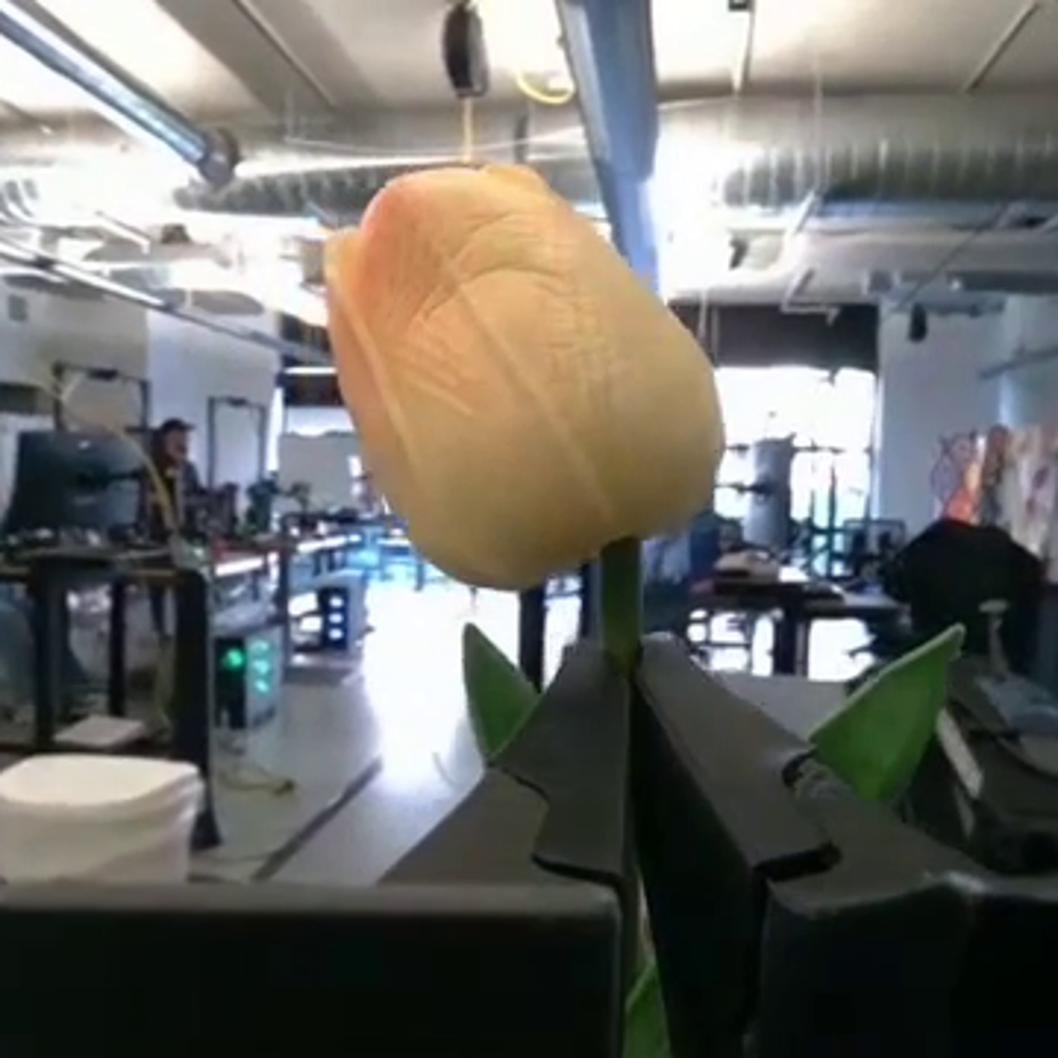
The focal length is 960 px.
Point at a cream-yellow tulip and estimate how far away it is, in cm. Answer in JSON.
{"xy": [521, 368], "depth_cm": 9.7}
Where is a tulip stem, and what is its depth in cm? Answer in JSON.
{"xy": [621, 559], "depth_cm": 10.4}
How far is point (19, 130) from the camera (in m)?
4.41
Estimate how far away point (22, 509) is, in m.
3.74
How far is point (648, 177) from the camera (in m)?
3.12
